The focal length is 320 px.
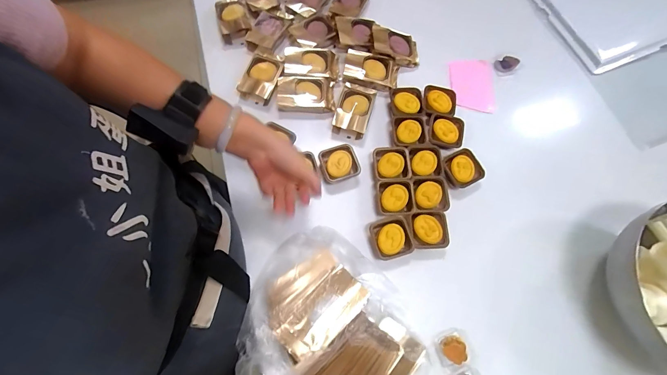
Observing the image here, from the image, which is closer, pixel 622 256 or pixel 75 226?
pixel 75 226

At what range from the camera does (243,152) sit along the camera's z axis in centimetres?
42.4

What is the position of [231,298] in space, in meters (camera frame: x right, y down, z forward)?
(-0.135, 0.147, 0.421)

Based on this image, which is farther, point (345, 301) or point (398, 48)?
point (398, 48)

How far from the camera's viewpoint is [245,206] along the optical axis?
55.2 centimetres

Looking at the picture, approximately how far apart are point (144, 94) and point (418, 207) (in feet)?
1.413

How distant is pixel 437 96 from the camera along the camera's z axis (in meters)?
0.626

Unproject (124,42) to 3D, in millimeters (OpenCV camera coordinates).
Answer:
(-238, -165, 362)

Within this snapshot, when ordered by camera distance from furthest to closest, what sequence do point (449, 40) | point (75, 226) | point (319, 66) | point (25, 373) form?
point (449, 40) > point (319, 66) > point (75, 226) > point (25, 373)

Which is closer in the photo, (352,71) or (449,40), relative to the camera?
(352,71)

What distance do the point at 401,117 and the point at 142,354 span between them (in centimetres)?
54.0

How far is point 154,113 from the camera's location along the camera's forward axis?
355 mm

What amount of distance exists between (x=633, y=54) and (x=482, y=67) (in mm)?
332

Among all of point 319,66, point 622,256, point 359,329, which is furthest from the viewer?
point 319,66

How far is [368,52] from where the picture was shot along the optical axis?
664 millimetres

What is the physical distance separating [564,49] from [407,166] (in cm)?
55.7

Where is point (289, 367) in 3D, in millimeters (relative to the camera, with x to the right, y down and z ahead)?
(-61, 251, 444)

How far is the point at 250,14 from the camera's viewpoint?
713 mm

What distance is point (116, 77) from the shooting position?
1.144 ft

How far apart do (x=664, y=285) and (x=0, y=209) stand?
746mm

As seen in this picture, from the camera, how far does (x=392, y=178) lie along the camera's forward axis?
56.0 cm

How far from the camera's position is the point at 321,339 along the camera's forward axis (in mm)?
466

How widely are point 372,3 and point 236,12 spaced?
2.858 ft
